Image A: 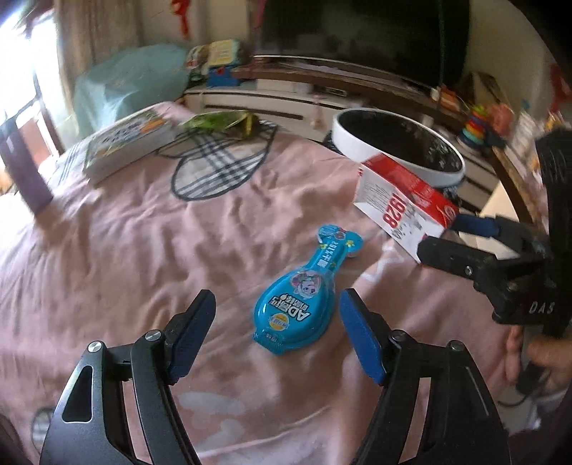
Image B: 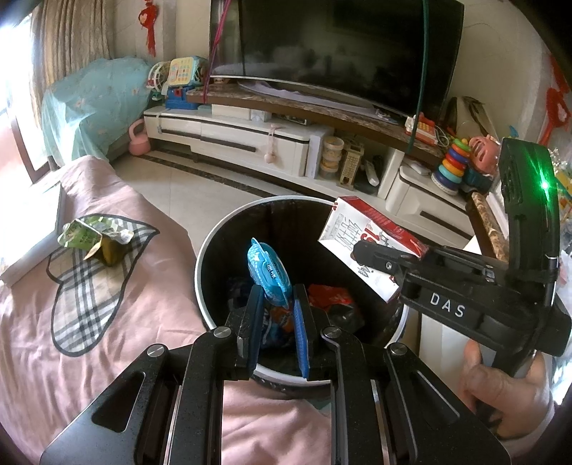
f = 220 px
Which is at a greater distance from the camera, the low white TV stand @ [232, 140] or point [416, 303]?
low white TV stand @ [232, 140]
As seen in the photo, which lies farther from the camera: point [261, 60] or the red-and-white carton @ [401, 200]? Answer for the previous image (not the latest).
point [261, 60]
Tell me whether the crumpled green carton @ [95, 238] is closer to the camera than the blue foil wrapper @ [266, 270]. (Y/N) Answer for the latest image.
N
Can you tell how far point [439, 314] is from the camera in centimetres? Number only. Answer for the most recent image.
8.0
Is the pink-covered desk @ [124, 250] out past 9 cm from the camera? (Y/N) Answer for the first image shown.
Y
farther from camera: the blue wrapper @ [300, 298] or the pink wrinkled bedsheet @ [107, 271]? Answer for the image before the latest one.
pink wrinkled bedsheet
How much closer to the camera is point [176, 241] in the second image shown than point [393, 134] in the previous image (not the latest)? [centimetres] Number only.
6.9
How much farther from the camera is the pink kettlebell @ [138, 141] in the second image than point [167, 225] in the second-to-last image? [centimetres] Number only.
102.3
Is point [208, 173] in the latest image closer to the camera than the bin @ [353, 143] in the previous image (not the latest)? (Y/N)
N
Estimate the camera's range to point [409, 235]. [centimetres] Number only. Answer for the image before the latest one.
14.8
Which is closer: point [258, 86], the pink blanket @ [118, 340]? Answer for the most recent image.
pink blanket @ [118, 340]
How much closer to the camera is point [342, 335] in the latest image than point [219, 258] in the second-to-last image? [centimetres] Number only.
8.9
